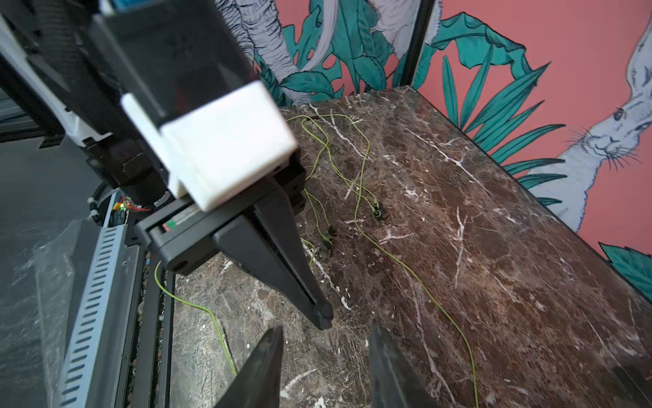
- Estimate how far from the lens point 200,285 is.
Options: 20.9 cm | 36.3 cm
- 36.3 cm
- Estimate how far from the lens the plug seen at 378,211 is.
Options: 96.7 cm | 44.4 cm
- 44.4 cm
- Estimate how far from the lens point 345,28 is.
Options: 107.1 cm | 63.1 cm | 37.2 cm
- 63.1 cm
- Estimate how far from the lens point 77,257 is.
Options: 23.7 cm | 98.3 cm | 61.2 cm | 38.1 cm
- 38.1 cm
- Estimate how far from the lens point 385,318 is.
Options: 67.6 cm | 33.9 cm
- 33.9 cm
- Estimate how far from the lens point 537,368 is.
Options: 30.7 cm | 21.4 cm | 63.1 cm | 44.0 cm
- 30.7 cm
